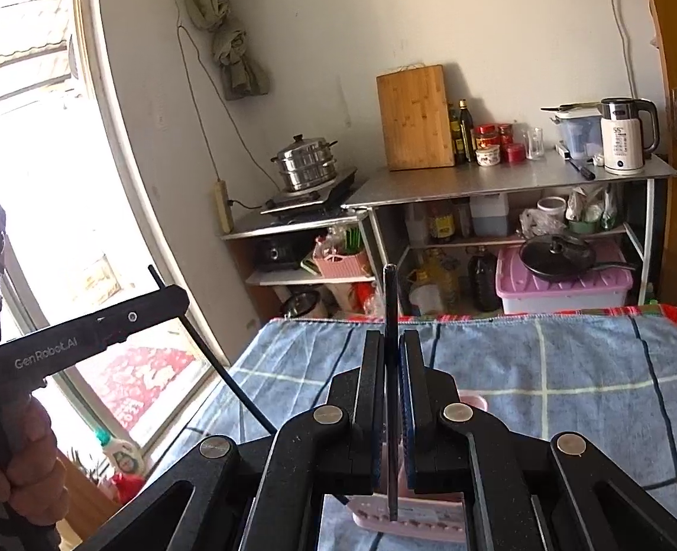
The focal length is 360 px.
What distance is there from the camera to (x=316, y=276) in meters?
1.575

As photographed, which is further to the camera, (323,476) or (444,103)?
(444,103)

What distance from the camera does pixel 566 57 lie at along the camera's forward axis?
106.2cm

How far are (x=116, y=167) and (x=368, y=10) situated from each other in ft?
4.171

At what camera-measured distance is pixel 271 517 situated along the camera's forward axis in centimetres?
5.3

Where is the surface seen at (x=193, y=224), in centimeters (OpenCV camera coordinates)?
(-64.4, -21.5, 150.8)

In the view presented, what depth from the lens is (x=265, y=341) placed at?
730 millimetres

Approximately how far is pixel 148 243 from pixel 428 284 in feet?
4.088

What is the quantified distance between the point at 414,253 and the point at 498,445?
5.431 feet

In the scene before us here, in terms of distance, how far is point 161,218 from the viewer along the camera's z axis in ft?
4.502

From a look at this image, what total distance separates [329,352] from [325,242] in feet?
3.036

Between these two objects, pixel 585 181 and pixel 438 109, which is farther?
pixel 438 109

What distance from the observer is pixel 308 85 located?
5.270 ft

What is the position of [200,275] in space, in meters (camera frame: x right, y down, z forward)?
(-0.623, 0.007, 1.555)

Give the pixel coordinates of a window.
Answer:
(18, 150)

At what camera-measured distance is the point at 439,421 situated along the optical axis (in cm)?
7.8

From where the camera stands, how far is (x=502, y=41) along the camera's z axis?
3.775ft

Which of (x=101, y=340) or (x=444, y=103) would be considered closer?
(x=101, y=340)
